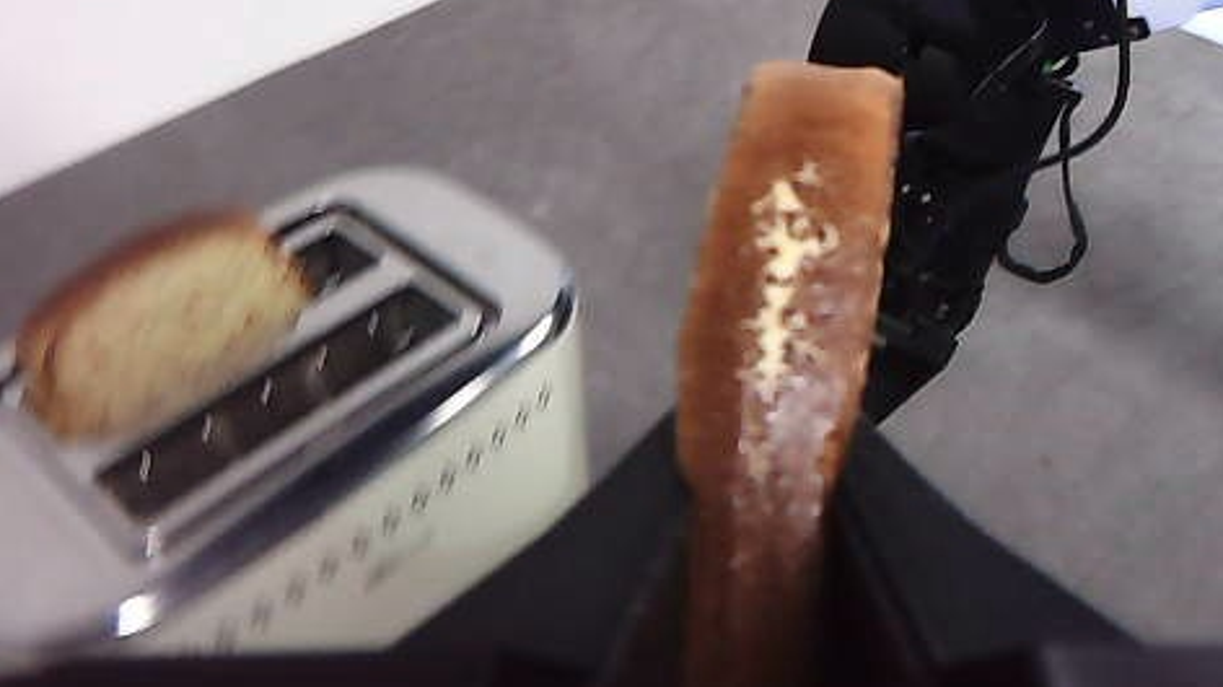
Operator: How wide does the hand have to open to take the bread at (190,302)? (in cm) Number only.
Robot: 6.5
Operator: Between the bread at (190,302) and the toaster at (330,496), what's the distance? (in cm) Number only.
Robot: 10.4
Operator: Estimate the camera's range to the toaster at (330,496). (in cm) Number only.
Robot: 41.8
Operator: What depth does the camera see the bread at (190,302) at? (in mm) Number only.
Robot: 461
